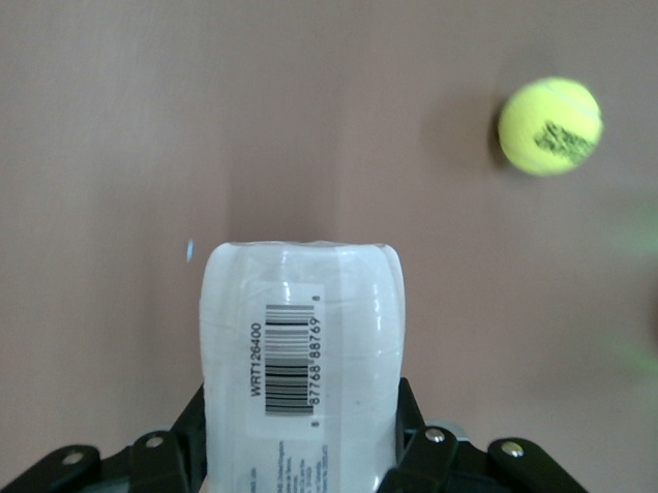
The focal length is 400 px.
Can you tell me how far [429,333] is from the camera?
337mm

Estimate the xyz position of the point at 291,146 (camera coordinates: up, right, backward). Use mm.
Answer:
(68, -25, -270)

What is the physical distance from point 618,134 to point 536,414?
0.289 metres

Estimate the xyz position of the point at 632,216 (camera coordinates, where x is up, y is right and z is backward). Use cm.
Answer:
(3.1, 31.4, -40.8)

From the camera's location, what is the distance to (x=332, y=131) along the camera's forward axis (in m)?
0.278

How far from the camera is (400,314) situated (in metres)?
0.126

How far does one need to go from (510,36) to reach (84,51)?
0.995 ft

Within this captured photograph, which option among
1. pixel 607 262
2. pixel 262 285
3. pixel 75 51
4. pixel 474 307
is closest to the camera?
pixel 262 285

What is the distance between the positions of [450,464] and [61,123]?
251 mm

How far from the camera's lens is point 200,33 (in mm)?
239

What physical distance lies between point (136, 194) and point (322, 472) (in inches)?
7.72

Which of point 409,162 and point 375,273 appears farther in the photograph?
point 409,162

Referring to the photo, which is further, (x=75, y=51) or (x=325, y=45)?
(x=325, y=45)

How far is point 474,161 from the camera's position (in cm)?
32.5

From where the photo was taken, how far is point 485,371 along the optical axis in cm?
36.8

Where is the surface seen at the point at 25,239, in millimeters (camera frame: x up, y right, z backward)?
(4, -172, -225)

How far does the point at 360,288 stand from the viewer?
117 mm

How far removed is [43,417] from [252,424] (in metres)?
0.205

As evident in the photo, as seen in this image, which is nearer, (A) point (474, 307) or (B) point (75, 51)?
(B) point (75, 51)

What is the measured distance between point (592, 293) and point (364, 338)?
388 mm

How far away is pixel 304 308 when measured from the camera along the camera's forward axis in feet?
0.378

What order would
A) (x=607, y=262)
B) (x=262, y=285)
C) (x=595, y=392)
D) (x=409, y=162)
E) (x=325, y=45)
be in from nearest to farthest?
(x=262, y=285) → (x=325, y=45) → (x=409, y=162) → (x=607, y=262) → (x=595, y=392)

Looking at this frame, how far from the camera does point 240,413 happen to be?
118 millimetres
